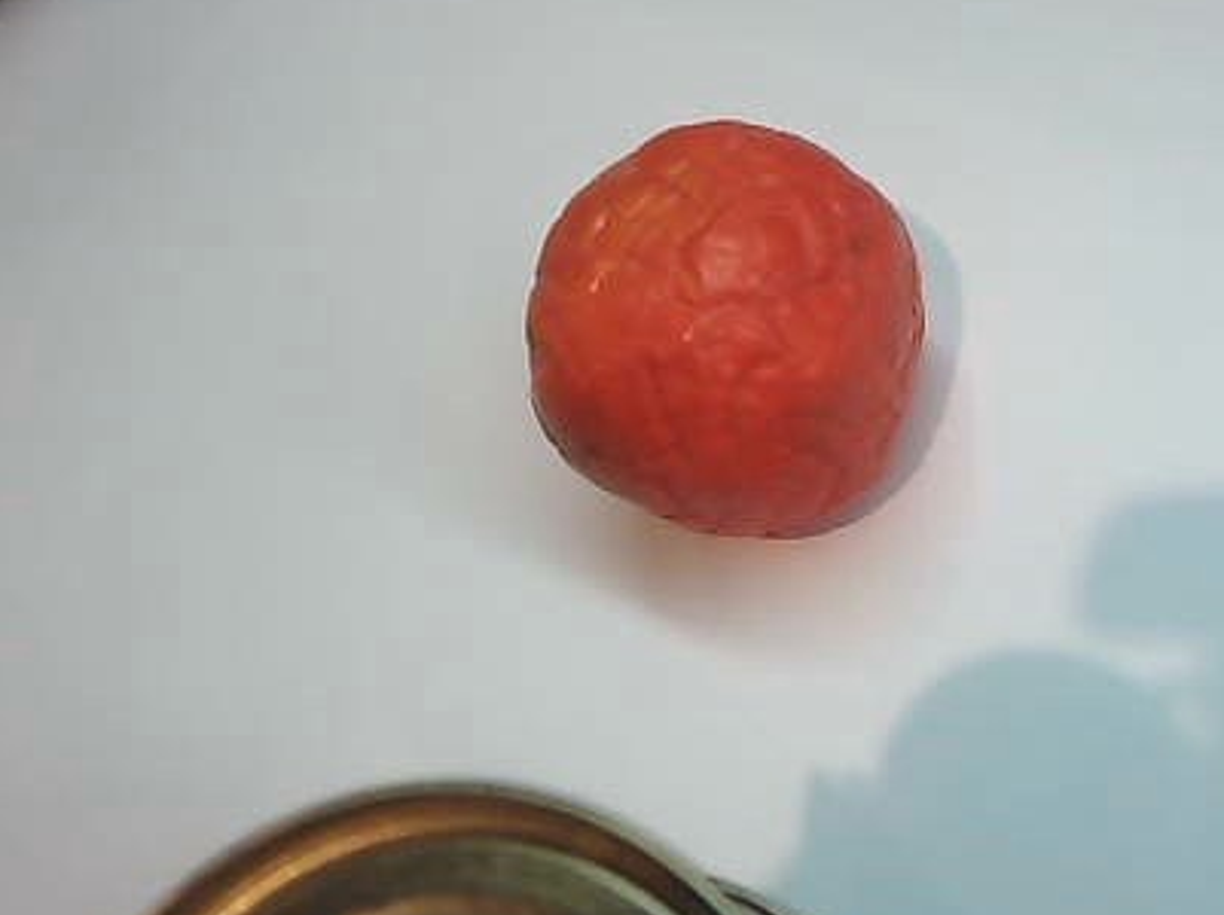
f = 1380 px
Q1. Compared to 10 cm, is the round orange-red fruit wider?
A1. No

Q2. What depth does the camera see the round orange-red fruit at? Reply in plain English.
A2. Relative to the camera, the round orange-red fruit sits at a depth of 22.4 cm.

